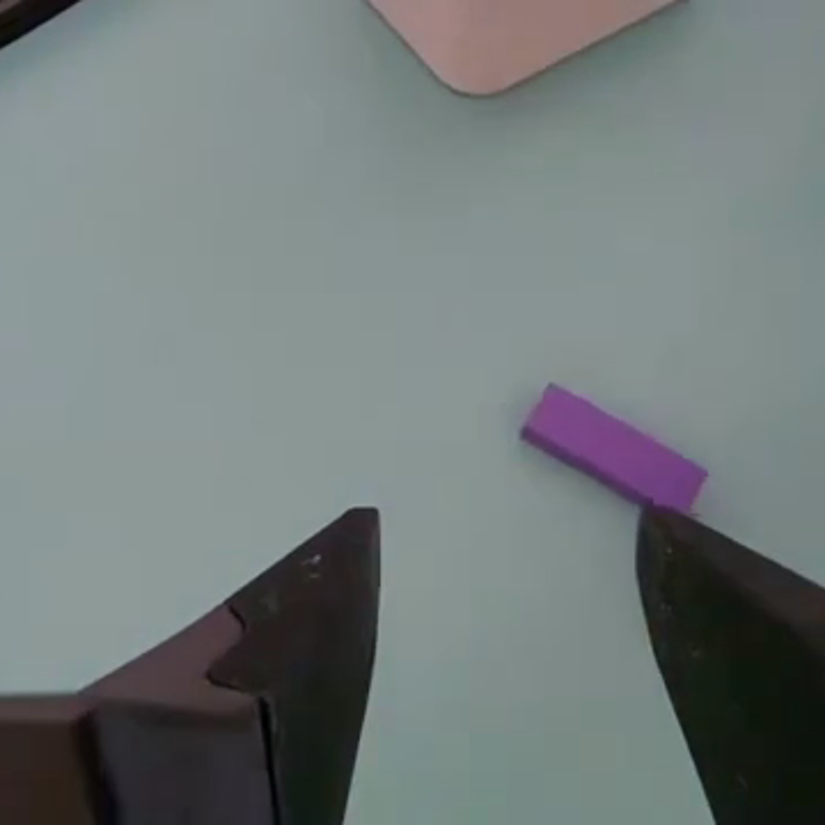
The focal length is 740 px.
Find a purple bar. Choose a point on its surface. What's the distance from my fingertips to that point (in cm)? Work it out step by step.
Where the fingertips would meet: at (508, 549), depth ≈ 11.0 cm
Purple bar: at (613, 448), depth ≈ 30.9 cm
Forward = object depth − fingertip depth = 30.9 − 11.0 = 19.9 cm
Right of the fingertips ≈ 6.2 cm
Down from the fingertips ≈ -0.7 cm
Distance = √(forward² + right² + down²) = √(19.9² + 6.2² + (-0.7)²) = 20.9 cm
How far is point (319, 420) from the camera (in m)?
0.321
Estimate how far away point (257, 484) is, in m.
0.309
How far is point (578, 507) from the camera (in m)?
0.311
